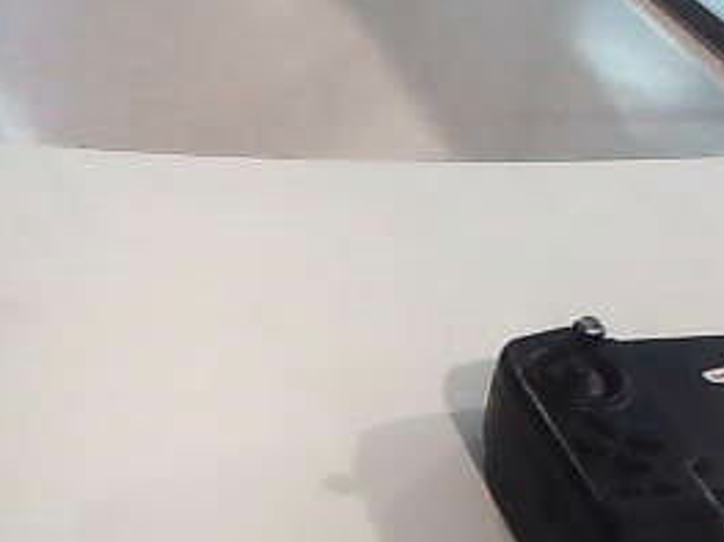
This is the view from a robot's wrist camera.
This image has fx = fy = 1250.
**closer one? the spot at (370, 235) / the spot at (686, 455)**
The spot at (686, 455).

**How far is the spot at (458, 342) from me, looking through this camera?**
0.485 metres.

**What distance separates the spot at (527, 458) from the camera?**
0.388 metres.

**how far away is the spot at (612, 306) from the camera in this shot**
0.523 metres.

